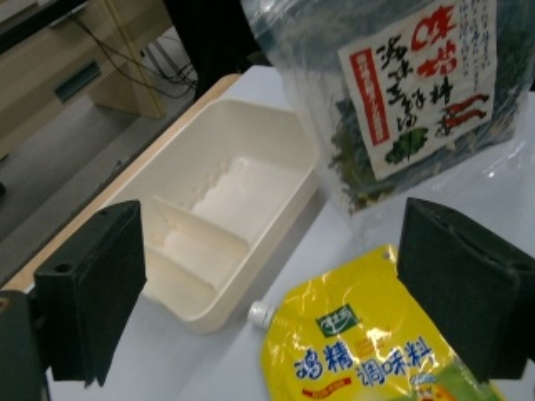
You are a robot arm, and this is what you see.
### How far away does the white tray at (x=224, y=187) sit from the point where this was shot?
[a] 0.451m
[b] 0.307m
a

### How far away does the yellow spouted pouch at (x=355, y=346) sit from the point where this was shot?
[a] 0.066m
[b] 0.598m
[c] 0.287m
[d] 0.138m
c

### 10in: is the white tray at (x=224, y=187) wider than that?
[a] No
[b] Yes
a

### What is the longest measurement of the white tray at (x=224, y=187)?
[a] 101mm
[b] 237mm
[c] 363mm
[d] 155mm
b

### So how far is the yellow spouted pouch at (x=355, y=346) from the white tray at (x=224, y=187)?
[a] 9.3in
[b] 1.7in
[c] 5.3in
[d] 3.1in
a

